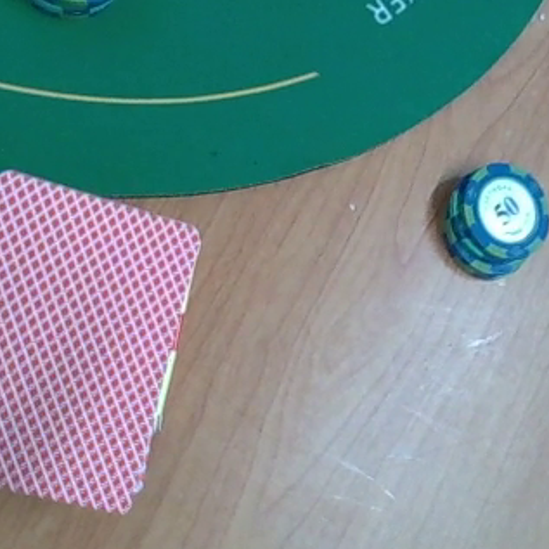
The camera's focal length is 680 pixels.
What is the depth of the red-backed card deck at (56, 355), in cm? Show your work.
True size ≈ 8.8 cm
Endpoints: (17, 491), (102, 200)
Size in the image = sqrt((102 - 17)^2 + (491 - 200)^2) = 303 px
Depth = focal length * true size / size in the image = 680 * 8.8 / 303 = 19.7 cm
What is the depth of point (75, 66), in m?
0.242
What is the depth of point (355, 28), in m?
0.275
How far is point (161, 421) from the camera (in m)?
0.235
